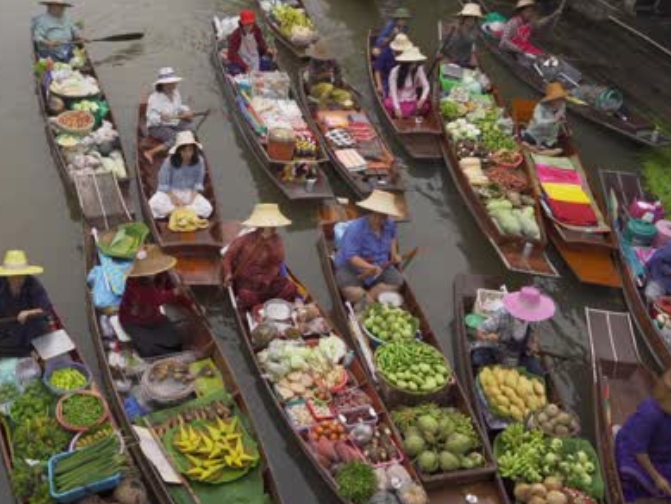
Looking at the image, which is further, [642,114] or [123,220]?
[642,114]

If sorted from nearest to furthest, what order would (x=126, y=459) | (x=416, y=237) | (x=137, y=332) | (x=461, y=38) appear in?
(x=126, y=459) < (x=137, y=332) < (x=416, y=237) < (x=461, y=38)

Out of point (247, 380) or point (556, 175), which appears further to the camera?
point (556, 175)

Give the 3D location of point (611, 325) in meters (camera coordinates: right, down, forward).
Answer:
(3.85, 1.03, 10.45)

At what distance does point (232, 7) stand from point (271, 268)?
11425mm

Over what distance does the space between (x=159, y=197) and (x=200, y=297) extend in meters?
1.77

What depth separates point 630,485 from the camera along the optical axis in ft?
27.4

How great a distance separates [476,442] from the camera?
831cm

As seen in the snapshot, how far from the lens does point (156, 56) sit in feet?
53.1

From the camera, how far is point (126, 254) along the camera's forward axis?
9.69m

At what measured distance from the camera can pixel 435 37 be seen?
19.2 meters

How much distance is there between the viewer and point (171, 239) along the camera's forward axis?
33.8 feet

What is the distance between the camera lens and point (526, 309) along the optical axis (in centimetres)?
900

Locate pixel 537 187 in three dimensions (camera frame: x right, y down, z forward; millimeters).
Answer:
(3451, -1120, 12691)

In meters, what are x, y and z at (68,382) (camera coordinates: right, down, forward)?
(-3.13, 1.53, 7.92)

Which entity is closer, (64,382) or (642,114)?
(64,382)

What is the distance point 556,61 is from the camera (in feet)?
55.5

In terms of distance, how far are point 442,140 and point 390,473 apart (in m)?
7.72

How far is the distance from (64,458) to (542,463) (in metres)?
5.27

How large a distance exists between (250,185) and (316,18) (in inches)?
309

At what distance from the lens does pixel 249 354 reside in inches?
365

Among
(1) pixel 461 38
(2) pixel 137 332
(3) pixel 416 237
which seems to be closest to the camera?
(2) pixel 137 332

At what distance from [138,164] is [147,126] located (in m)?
1.13
